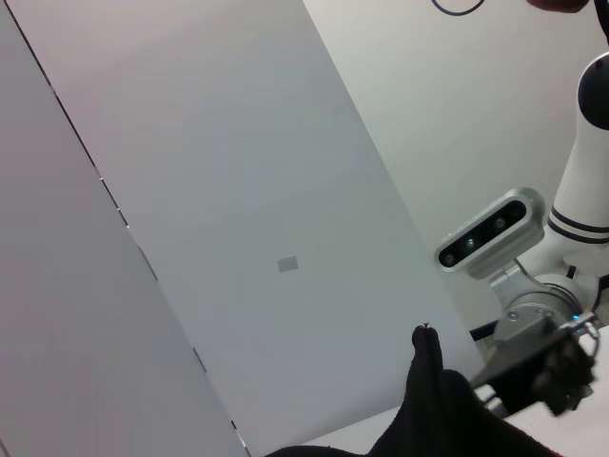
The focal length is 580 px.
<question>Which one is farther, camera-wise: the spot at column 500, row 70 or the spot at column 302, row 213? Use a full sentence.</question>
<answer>Of the spot at column 500, row 70 and the spot at column 302, row 213, the camera is farther from the spot at column 500, row 70.</answer>
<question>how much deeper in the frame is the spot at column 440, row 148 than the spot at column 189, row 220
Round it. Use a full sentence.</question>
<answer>The spot at column 440, row 148 sits deeper in the scene than the spot at column 189, row 220, by 127 centimeters.</answer>
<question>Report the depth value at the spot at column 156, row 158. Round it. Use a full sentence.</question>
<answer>The image puts the spot at column 156, row 158 at a depth of 93 centimeters.</answer>
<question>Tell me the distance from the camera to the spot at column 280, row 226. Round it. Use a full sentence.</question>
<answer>The z-distance from the camera to the spot at column 280, row 226 is 92 centimeters.</answer>
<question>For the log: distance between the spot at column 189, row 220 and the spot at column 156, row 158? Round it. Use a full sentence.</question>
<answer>The distance from the spot at column 189, row 220 to the spot at column 156, row 158 is 11 centimeters.</answer>
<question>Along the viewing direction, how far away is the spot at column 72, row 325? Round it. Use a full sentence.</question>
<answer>The spot at column 72, row 325 sits 71 centimeters from the camera.</answer>
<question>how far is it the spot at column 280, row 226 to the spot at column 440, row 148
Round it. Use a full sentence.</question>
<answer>In the real scene, the spot at column 280, row 226 and the spot at column 440, row 148 are separated by 143 centimeters, point to point.</answer>
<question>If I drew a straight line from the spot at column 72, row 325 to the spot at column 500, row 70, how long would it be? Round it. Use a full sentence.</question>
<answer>The Euclidean distance from the spot at column 72, row 325 to the spot at column 500, row 70 measures 189 centimeters.</answer>
